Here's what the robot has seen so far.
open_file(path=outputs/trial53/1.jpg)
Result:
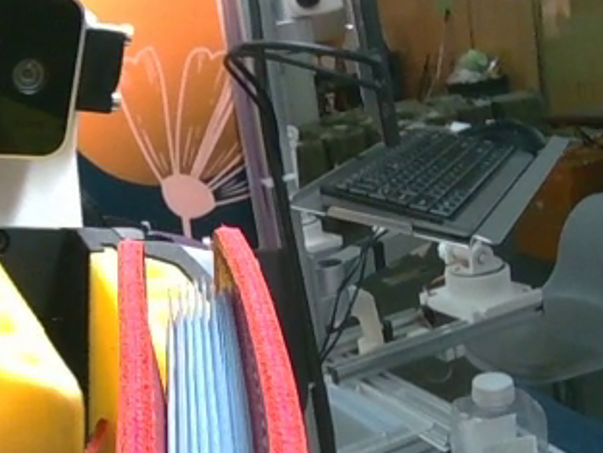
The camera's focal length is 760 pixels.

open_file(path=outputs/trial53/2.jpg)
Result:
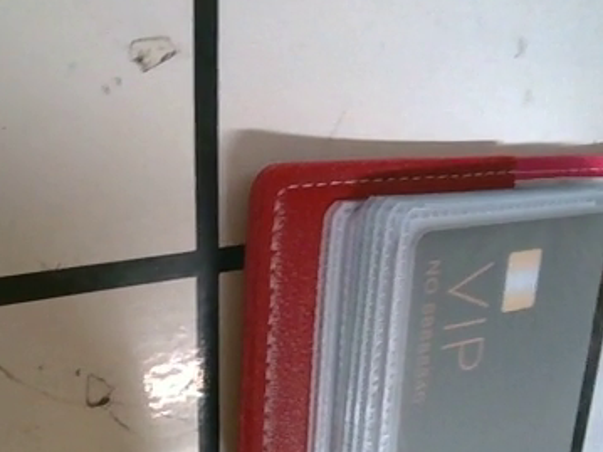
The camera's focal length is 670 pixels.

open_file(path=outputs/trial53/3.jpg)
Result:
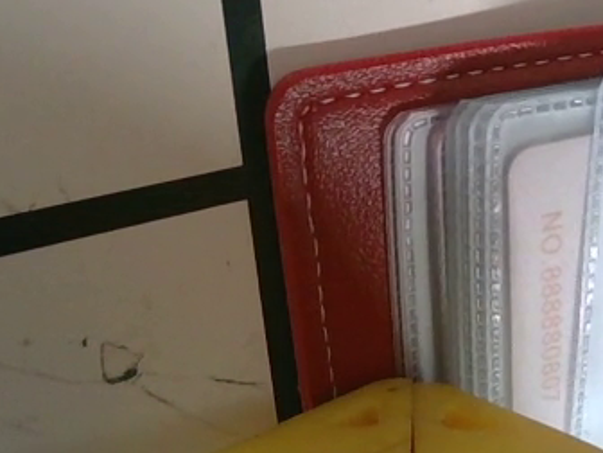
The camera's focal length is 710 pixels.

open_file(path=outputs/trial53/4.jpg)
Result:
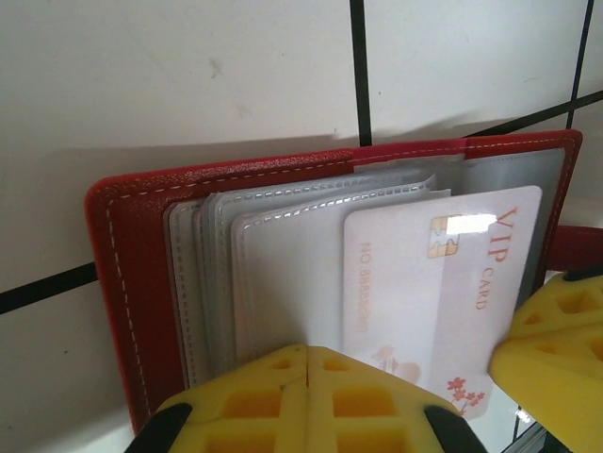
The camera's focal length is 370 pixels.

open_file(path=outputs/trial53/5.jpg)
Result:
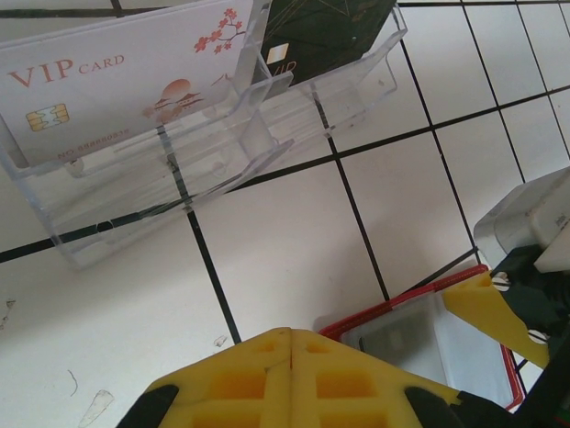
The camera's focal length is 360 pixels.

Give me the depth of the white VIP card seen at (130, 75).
0.120 meters

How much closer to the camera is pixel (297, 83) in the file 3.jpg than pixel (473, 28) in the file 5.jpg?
0.255 meters

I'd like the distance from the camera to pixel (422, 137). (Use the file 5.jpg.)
0.271 meters

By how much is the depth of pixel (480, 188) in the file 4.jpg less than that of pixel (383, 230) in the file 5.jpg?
0.128 meters

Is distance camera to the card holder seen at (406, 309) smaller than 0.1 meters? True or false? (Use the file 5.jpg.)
false

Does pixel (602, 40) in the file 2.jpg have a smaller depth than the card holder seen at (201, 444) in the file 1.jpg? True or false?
false

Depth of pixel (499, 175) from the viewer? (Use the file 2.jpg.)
0.126 meters

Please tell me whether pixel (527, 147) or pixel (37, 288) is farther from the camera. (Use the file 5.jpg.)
pixel (527, 147)

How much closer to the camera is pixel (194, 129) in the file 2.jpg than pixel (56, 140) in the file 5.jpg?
0.028 meters

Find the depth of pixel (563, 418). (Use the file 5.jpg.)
0.118 meters

